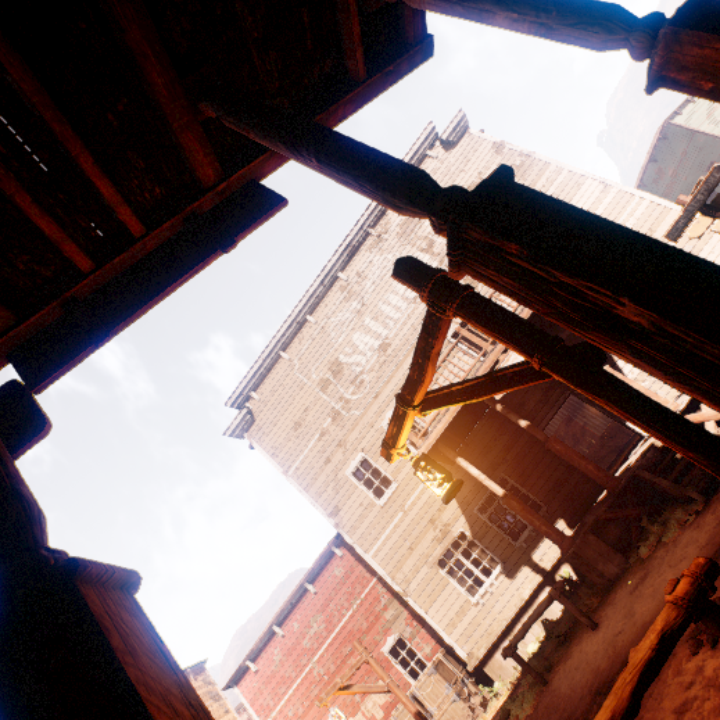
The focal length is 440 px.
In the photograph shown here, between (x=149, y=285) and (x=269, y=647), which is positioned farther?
(x=269, y=647)

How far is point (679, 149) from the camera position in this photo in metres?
32.6

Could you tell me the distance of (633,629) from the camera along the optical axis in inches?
233

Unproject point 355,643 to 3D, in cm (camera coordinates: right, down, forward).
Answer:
(-8, 672, 1014)

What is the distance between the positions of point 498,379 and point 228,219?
2095 millimetres

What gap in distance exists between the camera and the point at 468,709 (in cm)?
1148

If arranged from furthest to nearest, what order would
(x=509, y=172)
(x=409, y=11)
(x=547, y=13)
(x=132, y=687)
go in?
(x=409, y=11), (x=547, y=13), (x=509, y=172), (x=132, y=687)

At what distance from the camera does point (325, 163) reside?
2.22m

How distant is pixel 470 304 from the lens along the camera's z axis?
2682 mm

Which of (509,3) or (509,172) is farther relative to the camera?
(509,3)

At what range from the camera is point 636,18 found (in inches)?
94.5

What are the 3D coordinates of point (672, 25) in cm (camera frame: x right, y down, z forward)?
(150, -159, 216)

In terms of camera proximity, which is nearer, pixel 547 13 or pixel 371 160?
pixel 371 160

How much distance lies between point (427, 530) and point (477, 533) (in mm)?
1494

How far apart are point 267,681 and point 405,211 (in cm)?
1997

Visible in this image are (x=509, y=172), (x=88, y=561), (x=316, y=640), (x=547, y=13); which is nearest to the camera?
(x=88, y=561)

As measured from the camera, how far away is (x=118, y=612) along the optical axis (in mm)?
1246

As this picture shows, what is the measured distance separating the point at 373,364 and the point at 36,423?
43.2 ft

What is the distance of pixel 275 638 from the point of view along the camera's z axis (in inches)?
667

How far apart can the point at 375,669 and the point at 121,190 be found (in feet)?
35.6

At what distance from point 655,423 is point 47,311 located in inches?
137

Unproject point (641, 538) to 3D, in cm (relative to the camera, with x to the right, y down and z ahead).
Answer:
(568, 361, 849)

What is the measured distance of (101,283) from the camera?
2955 millimetres
